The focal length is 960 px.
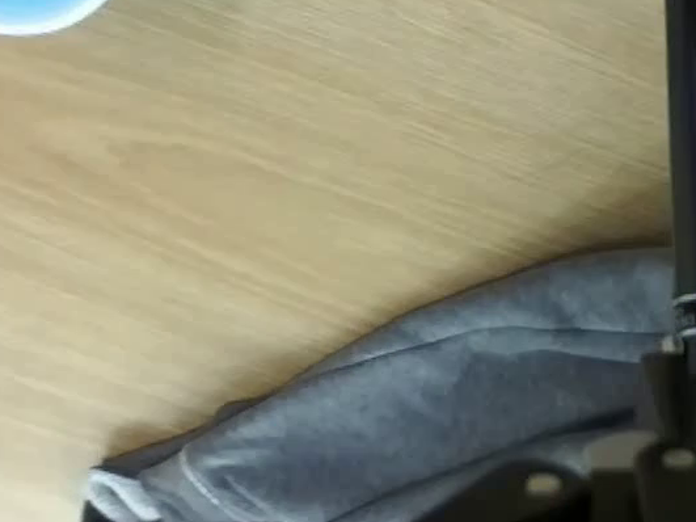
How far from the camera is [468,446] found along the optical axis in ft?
1.540

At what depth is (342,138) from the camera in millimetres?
436

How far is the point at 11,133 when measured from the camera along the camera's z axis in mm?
483

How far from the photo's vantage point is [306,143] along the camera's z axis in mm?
443

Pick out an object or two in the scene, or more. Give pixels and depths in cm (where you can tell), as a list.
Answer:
- slim black pen (694,140)
- crumpled gray garment (515,390): 45.9 cm

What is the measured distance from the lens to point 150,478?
0.545 metres

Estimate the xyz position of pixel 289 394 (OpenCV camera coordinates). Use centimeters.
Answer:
(-2.9, 6.8, 50.1)

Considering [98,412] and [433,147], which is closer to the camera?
[433,147]

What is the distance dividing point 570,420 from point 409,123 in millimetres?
157

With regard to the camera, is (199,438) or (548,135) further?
(199,438)

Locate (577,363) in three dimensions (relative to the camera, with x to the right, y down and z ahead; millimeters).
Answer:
(108, 48, 443)

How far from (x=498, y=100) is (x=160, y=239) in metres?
0.183

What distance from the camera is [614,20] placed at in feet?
1.232

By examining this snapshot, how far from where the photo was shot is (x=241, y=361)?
518 millimetres

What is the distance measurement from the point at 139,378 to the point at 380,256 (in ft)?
0.535

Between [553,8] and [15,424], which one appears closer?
[553,8]

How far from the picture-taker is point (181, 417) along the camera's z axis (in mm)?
551

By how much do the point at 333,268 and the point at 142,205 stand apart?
94 millimetres
